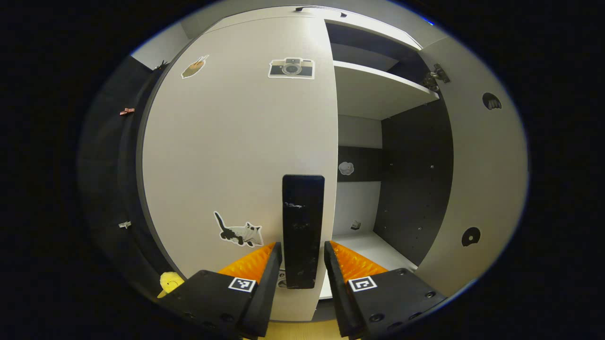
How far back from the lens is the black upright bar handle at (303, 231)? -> About 105 mm
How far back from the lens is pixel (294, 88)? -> About 128 mm
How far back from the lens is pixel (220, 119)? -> About 127 mm
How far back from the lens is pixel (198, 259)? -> About 138 mm
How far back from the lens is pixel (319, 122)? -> About 132 mm
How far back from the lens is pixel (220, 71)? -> About 121 mm
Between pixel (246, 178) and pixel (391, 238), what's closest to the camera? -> Pixel (246, 178)
